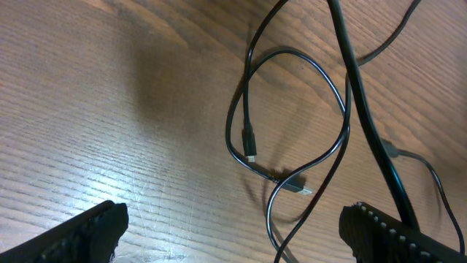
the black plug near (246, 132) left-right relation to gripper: Right
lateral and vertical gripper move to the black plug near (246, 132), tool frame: 12 mm to the right and 28 mm down
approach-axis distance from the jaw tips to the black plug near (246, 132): 132 mm
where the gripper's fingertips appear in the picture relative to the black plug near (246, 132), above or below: Below
